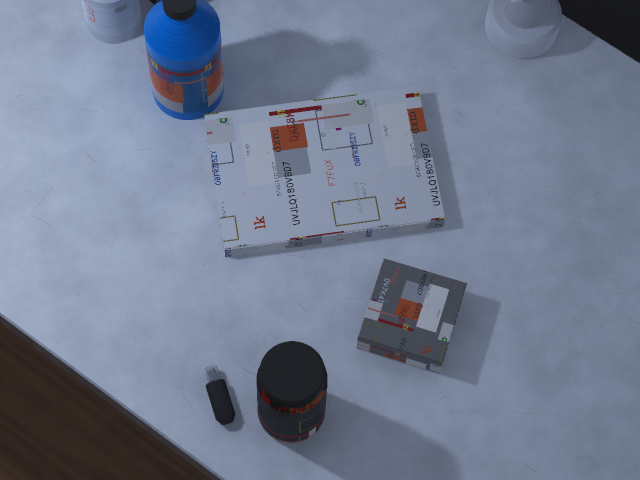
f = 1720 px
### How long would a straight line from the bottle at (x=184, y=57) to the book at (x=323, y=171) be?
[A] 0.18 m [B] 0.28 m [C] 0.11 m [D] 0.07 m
[A]

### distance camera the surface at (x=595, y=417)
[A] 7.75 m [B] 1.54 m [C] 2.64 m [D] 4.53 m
[B]

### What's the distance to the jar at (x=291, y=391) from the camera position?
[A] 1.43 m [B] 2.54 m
[A]

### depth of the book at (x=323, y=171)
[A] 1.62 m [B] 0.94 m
[A]

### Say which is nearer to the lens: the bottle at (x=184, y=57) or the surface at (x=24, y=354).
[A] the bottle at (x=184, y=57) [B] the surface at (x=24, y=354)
[A]

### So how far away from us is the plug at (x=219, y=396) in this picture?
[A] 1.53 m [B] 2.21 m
[A]

